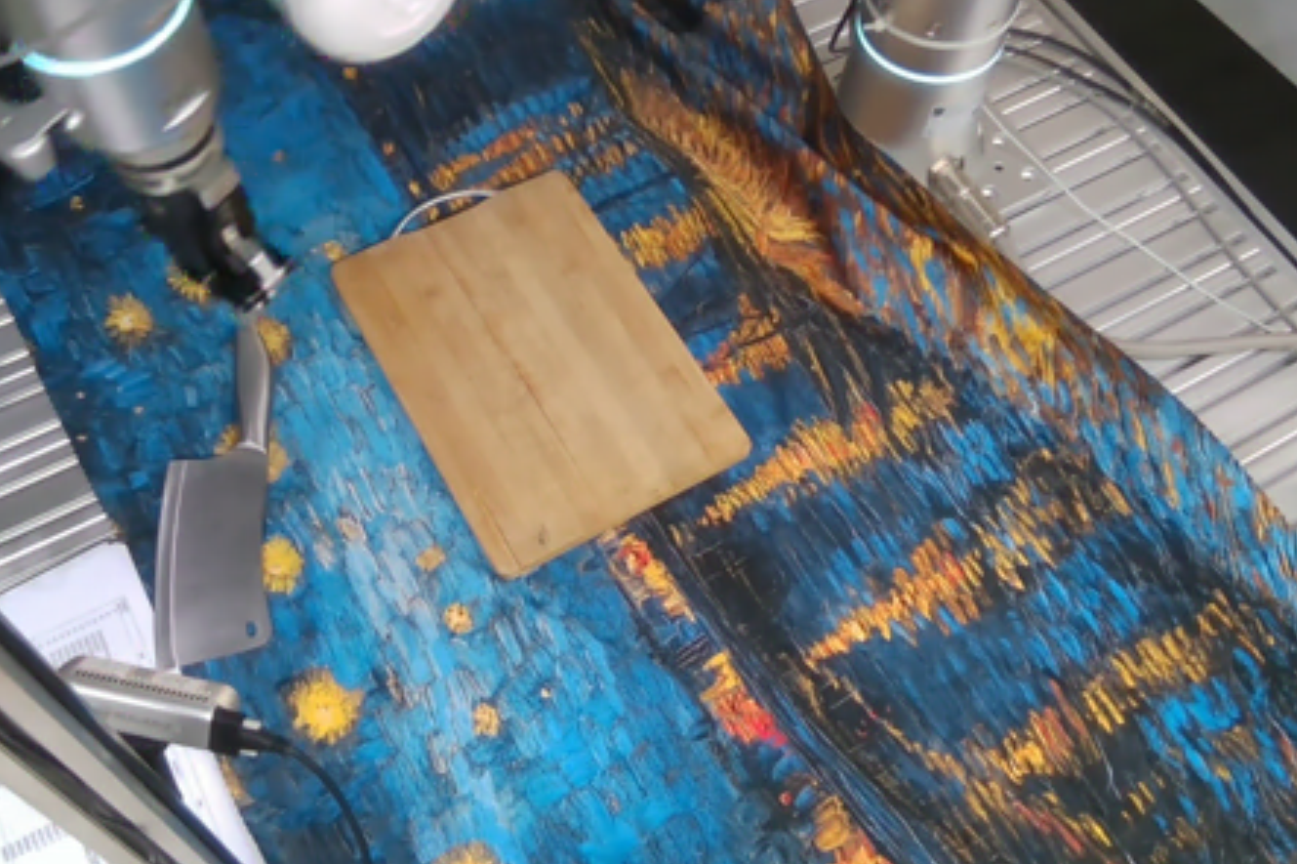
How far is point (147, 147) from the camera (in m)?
0.79
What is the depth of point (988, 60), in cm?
110.7
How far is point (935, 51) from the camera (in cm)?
107.9
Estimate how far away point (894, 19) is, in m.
1.07
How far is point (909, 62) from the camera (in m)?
1.10
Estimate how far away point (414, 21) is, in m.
0.69
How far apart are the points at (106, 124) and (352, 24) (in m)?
0.19
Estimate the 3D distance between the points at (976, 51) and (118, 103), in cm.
66.7
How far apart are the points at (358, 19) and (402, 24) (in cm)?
2.9
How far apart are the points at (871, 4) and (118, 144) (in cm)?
61.0
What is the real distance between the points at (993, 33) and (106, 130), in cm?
68.1
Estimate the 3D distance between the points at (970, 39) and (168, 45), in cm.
62.6
